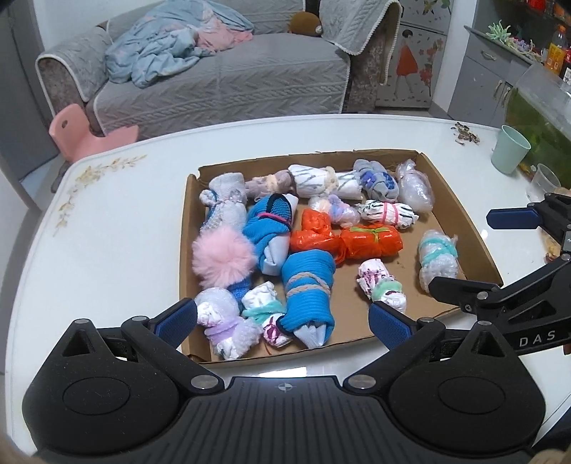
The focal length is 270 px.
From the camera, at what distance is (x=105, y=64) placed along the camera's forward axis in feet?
2.84

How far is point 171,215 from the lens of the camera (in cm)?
32.6

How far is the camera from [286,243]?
25.4 centimetres

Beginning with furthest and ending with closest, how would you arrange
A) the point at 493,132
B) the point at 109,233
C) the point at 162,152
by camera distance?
the point at 493,132, the point at 162,152, the point at 109,233

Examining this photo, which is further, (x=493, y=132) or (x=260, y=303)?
(x=493, y=132)

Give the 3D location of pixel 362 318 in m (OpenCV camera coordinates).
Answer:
(0.074, 0.074, 0.243)

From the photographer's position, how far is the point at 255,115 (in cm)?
105.3

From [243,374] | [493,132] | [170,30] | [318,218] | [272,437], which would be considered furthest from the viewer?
[170,30]

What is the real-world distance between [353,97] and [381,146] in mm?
881

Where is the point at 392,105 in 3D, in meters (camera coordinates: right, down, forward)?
(0.634, -0.808, 1.343)

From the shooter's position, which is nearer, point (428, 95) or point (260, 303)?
point (260, 303)

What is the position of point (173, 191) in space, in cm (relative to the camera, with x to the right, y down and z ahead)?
(-15.8, -7.1, 35.1)

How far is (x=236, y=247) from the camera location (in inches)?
9.11

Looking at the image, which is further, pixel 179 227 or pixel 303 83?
pixel 303 83

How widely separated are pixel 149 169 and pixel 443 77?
5.369 feet

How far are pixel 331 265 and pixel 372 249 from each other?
0.05m

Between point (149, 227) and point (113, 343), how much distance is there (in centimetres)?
27.2

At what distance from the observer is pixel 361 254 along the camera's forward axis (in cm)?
26.0

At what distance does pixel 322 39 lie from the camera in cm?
103.7

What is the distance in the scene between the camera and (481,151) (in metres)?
0.42

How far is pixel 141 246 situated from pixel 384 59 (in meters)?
1.23

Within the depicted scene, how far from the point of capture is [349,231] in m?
0.26

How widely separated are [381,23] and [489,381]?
1251 mm
